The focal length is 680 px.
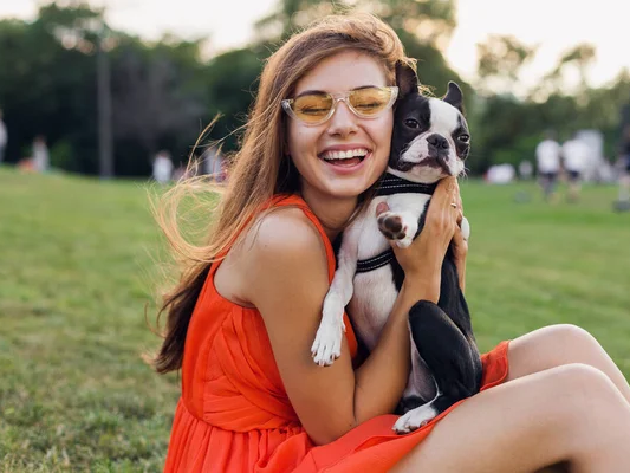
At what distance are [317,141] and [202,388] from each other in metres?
0.98

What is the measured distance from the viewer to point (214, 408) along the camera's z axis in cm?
241

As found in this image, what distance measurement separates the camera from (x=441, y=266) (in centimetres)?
257

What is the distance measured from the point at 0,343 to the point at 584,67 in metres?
59.5

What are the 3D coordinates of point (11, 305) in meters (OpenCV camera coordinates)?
(-2.70, 0.61, 6.05)

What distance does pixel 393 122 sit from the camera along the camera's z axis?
266cm

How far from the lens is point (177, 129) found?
48.8 meters

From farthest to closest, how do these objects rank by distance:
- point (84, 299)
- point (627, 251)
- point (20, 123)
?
point (20, 123) → point (627, 251) → point (84, 299)

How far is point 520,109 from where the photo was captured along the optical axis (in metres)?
58.0

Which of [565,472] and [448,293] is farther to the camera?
[448,293]

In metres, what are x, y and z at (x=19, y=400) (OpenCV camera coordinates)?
(-1.68, 0.93, 3.87)

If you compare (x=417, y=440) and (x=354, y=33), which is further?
(x=354, y=33)

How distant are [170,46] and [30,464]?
5975cm

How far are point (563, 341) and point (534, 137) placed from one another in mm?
57281

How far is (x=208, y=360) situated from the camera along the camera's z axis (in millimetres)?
2434

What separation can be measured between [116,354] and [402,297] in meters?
3.32

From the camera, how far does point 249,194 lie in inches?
101

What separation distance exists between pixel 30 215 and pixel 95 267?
4.10 metres

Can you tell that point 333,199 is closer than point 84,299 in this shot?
Yes

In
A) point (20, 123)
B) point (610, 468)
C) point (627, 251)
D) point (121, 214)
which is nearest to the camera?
point (610, 468)

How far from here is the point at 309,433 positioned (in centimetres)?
230

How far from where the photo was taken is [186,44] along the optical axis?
6020 cm

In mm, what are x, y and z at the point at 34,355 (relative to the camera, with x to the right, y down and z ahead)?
(-1974, 837, 4796)
